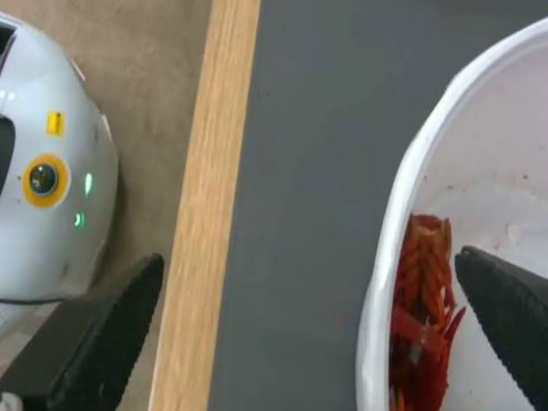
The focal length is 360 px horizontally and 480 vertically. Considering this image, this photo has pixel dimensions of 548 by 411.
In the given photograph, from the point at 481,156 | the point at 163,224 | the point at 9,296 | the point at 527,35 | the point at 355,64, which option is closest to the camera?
the point at 527,35

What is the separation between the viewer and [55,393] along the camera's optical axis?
0.07 m

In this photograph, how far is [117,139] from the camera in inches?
41.50

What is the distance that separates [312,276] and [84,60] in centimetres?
112.0

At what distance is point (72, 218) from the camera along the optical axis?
0.78 meters

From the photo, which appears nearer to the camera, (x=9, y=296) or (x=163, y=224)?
(x=9, y=296)

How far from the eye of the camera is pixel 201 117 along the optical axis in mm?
231

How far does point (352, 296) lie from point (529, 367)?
0.12 meters

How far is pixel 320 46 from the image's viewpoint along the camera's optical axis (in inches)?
9.51

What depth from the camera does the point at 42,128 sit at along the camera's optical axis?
2.504 ft

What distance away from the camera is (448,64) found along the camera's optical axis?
9.68 inches

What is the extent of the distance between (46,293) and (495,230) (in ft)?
2.74

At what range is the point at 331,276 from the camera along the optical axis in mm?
210

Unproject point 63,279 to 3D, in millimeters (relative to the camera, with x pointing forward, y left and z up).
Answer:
(793, 462, -123)

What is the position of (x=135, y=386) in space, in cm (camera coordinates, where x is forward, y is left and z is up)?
(93.8, 36.2, -35.7)

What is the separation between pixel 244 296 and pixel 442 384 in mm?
109

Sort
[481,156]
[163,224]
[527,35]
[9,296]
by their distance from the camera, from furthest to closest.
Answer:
1. [163,224]
2. [9,296]
3. [481,156]
4. [527,35]

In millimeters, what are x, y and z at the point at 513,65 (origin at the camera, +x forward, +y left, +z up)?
(151, -100, 44)

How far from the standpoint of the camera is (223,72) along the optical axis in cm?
23.8

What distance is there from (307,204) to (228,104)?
70 mm

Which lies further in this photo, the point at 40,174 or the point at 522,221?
the point at 40,174

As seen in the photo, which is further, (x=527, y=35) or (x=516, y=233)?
(x=516, y=233)

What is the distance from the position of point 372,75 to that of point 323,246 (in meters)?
0.09
